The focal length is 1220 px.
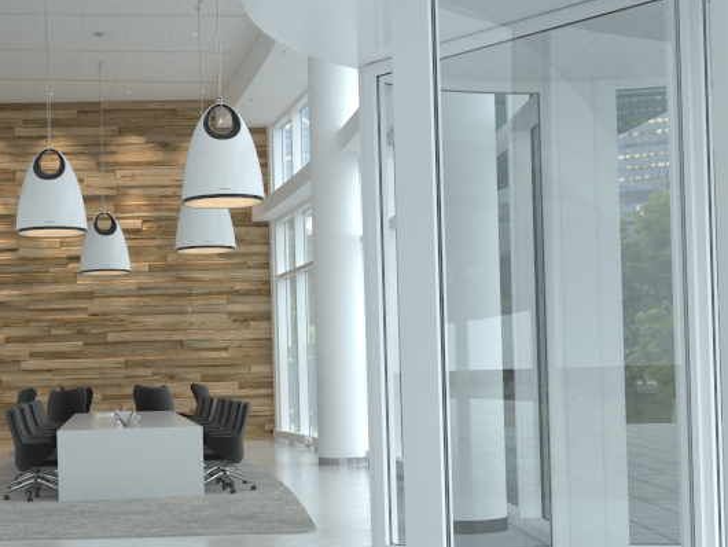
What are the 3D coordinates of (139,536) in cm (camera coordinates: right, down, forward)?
(-176, 207, 935)

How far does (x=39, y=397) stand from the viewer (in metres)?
23.1

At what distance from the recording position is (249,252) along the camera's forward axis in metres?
24.0

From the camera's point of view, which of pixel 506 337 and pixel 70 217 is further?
pixel 70 217

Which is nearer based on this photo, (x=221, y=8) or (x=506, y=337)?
(x=506, y=337)

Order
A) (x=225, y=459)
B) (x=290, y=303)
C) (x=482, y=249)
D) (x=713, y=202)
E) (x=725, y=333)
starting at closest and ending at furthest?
1. (x=725, y=333)
2. (x=713, y=202)
3. (x=482, y=249)
4. (x=225, y=459)
5. (x=290, y=303)

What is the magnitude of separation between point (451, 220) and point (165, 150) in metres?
20.1

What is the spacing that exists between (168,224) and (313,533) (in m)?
15.1

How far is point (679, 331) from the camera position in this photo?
13.3 ft

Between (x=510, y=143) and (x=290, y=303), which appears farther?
(x=290, y=303)

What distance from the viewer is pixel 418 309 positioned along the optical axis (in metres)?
4.47

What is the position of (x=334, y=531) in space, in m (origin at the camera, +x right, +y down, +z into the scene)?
(-0.23, 2.04, 9.58)

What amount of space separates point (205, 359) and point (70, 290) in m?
2.95

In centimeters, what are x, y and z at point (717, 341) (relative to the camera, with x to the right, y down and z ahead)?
(112, 22, 402)

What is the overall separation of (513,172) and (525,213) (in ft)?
0.50

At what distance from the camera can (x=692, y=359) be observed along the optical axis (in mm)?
4033

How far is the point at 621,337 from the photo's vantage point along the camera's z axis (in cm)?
410

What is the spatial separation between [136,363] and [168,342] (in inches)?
29.1

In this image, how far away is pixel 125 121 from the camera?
2380cm

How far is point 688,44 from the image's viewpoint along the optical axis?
4.11m

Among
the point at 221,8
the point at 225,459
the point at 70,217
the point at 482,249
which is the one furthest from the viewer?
the point at 221,8

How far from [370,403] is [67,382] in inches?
658

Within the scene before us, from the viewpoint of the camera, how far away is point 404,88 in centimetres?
455
